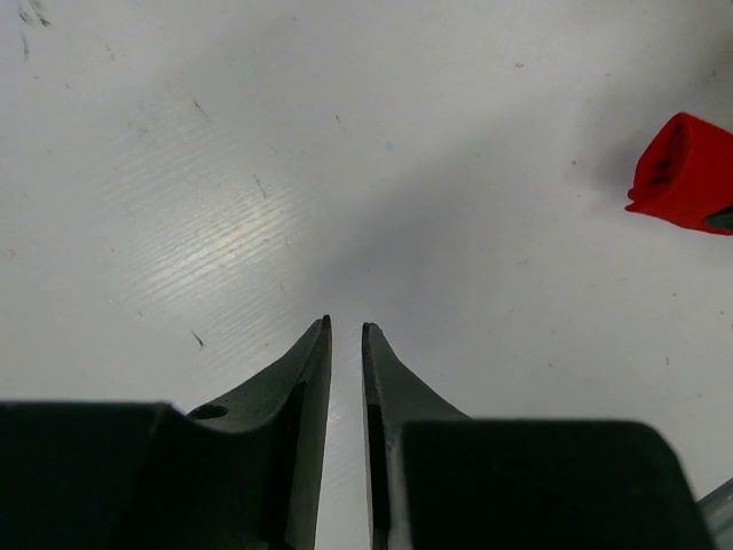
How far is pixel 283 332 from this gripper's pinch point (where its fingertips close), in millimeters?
151

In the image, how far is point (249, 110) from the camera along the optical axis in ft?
0.91

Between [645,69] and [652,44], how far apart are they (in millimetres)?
17

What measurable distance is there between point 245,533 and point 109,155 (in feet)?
0.89

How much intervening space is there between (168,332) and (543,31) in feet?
1.03

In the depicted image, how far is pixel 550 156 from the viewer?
30.4 centimetres

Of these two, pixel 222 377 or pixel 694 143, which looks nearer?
pixel 694 143

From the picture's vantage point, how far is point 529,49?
11.63 inches

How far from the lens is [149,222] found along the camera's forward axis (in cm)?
27.5

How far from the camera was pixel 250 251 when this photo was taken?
11.19 inches

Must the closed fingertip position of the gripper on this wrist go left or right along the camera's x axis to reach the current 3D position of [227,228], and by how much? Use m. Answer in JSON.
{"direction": "left", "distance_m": 0.080}

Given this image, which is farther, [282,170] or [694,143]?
[282,170]

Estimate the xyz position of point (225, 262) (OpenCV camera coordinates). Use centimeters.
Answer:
(-8.8, -0.9, 28.3)

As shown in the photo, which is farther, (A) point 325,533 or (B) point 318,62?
(A) point 325,533

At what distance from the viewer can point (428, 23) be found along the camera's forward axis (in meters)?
0.28

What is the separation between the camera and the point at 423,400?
0.08m

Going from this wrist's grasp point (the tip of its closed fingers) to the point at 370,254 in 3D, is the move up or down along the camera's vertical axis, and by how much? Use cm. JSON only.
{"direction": "up", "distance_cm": 3.3}

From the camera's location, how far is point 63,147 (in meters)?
0.26

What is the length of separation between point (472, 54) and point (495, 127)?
0.05 m

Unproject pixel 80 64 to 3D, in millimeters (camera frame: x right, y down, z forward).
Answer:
(-167, -126, 261)

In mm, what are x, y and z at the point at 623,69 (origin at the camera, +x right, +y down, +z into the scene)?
(178, -144, 305)

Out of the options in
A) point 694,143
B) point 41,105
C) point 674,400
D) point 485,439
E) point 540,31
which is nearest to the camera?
point 485,439

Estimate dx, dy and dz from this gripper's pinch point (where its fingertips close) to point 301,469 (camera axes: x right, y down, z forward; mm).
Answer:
(-6, 19, -63)

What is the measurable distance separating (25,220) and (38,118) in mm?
61

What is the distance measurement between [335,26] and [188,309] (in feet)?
0.66

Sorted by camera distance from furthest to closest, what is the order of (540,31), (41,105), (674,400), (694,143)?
(674,400), (540,31), (41,105), (694,143)

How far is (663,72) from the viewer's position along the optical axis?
0.31 metres
